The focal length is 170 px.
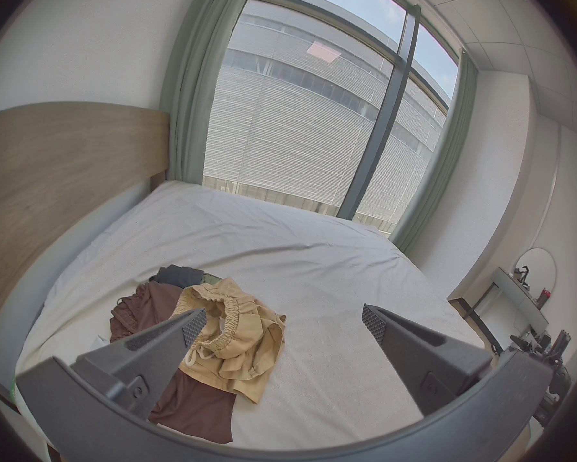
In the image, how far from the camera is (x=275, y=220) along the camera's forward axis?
3.408ft

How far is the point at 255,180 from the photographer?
1.33m

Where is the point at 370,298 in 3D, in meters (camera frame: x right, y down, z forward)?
(0.366, 0.300, 0.682)

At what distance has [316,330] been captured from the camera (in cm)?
47.7

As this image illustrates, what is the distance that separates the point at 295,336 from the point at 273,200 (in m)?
1.18

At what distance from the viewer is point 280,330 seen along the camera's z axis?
14.11 inches

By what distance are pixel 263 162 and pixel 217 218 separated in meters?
0.69

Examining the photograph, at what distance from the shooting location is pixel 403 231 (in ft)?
5.68

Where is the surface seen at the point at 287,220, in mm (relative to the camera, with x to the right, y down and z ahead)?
(-4, -69, 1103)

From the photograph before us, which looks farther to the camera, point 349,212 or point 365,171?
point 349,212

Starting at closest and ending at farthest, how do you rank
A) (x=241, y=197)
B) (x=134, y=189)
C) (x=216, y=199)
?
(x=134, y=189)
(x=216, y=199)
(x=241, y=197)

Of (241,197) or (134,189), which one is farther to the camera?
(241,197)

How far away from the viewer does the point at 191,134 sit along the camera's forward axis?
0.90 meters

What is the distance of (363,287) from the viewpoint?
2.407ft

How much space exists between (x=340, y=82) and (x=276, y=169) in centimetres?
93.1

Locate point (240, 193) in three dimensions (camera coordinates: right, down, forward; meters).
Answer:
(-0.403, -0.318, 1.349)

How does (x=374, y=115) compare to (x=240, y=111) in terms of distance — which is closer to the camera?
(x=240, y=111)

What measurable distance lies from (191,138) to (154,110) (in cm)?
30.4

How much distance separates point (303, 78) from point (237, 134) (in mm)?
683

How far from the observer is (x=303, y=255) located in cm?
80.7

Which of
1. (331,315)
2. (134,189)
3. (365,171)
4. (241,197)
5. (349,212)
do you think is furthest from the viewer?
(349,212)

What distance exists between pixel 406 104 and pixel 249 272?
1.94m

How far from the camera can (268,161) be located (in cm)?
127.6
